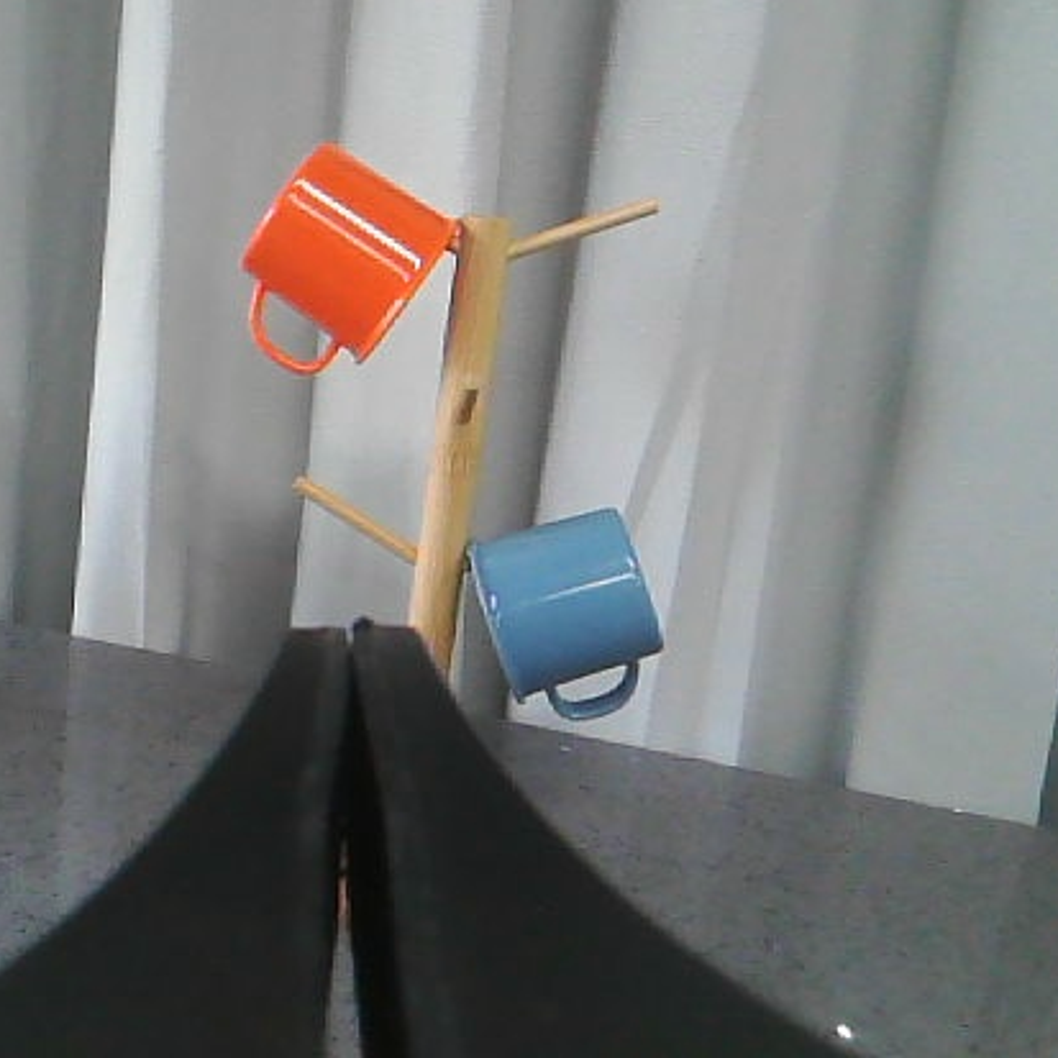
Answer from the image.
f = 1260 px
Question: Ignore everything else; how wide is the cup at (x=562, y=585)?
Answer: ~6.8 cm

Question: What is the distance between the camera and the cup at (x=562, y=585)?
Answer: ~53.1 cm

